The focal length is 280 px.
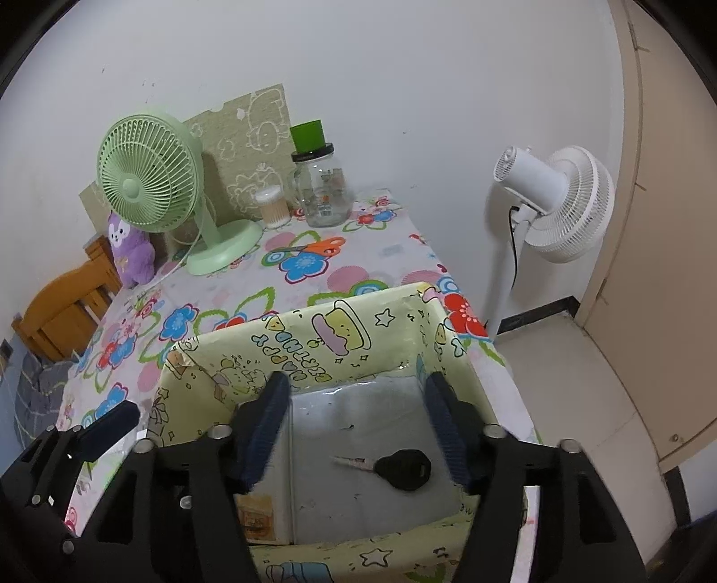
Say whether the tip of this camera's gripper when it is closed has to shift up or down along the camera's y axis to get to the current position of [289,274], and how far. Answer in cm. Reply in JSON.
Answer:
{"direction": "up", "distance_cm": 8.4}

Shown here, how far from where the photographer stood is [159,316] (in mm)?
385

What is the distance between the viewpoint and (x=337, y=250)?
0.406m

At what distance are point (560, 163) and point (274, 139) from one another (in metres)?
0.625

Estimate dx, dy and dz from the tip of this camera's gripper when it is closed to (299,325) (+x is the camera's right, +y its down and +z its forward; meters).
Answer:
(-0.039, -0.024, 0.049)

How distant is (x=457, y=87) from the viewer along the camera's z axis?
0.431 meters

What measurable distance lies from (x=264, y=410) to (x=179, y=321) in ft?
1.190

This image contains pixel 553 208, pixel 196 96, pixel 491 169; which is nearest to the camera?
pixel 196 96

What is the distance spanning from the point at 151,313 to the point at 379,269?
40.6 centimetres

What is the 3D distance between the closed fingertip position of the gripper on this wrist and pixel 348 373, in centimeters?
8.5

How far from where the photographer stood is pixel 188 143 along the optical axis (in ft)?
0.911

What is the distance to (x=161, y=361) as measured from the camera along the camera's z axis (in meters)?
0.307

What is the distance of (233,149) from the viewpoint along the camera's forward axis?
1.526 ft

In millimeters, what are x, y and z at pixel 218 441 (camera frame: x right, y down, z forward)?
(-42, 41, 70)

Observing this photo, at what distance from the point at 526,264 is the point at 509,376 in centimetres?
81.3

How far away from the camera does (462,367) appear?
0.426 feet

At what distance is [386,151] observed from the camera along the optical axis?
52.7 centimetres

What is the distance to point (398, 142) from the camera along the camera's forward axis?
0.516 m

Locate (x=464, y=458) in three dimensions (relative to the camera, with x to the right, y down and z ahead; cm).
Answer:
(3.1, 4.3, 6.6)

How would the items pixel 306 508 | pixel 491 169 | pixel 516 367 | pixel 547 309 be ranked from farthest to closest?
1. pixel 547 309
2. pixel 516 367
3. pixel 491 169
4. pixel 306 508

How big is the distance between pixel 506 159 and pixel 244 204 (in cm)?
57.5

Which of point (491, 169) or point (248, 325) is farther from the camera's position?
point (491, 169)

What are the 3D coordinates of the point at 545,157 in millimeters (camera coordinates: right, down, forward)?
(524, -418, 550)

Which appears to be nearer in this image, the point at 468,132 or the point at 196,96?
the point at 196,96

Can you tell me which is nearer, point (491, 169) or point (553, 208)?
point (553, 208)

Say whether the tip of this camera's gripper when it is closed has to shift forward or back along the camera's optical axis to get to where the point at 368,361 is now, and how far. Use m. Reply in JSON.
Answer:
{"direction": "forward", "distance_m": 0.077}

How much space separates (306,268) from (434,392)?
12.50 inches
